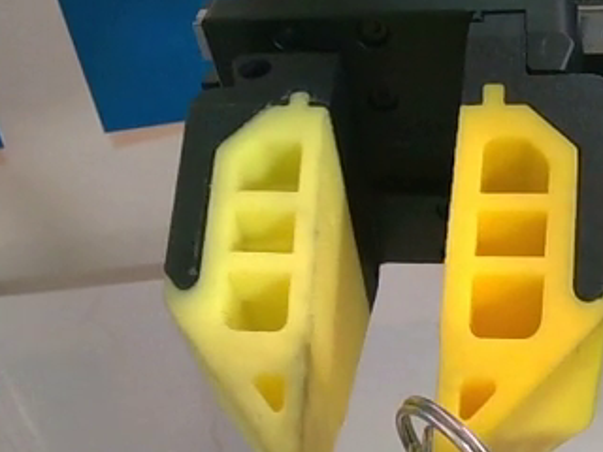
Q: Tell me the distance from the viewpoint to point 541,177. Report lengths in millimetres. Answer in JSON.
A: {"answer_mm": 116}
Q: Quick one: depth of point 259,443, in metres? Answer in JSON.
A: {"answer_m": 0.109}
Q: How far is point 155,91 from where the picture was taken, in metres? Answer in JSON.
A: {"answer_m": 0.735}
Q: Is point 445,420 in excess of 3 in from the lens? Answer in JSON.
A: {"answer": true}
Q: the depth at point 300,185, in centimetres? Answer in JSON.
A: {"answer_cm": 12.3}
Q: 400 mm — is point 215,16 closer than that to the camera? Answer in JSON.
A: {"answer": true}
